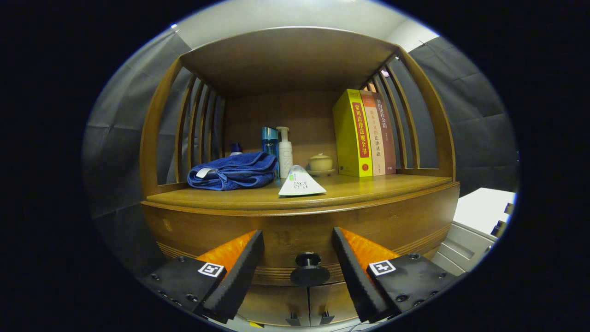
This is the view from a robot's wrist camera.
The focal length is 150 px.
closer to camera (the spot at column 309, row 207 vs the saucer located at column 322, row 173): the spot at column 309, row 207
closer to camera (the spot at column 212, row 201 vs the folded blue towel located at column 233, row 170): the spot at column 212, row 201
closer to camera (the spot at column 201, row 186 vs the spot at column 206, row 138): the spot at column 201, row 186
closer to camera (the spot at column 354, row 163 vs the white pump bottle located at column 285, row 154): the spot at column 354, row 163
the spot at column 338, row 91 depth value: 511 millimeters
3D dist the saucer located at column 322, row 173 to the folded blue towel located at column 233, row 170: 257 millimeters
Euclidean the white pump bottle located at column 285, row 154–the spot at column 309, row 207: 323 millimeters
